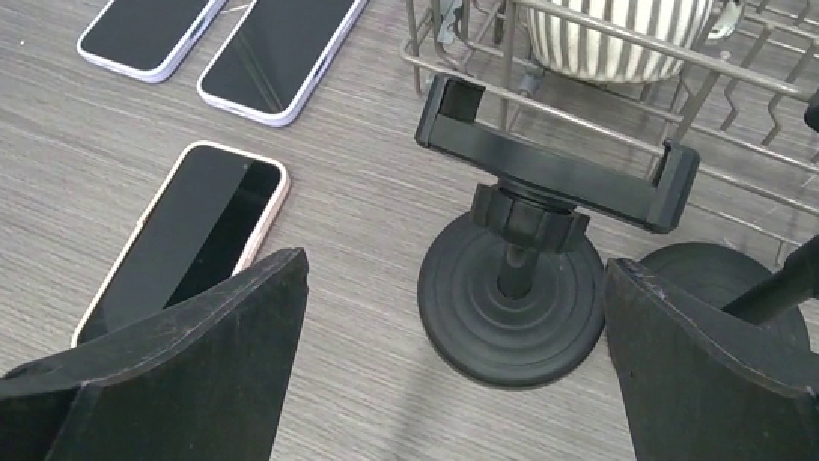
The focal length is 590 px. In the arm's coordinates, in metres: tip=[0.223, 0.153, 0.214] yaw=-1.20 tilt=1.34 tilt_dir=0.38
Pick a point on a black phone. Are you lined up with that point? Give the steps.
Black phone: pixel (200, 229)
Where the gripper would land if it went straight down: (469, 392)
Gap right in the image ≈ -0.164 m
Gap up in the image ≈ 0.093 m
Image right, in the arm's axes = (cos(yaw), sin(yaw)) = (cos(-1.20), sin(-1.20)) = (0.362, -0.932)
Image up, in the arm's axes = (-sin(yaw), cos(yaw)) = (0.932, 0.362)
Move = gap right × image right + gap up × image up = -0.164 × (0.362, -0.932) + 0.093 × (0.932, 0.362) = (0.027, 0.187) m
New position = tip + move = (0.223, 0.153) + (0.027, 0.187) = (0.250, 0.340) m
Length of the move = √(0.027² + 0.187²) = 0.189 m
Lined up (within 0.02 m)? 0.189 ≥ 0.02, so no
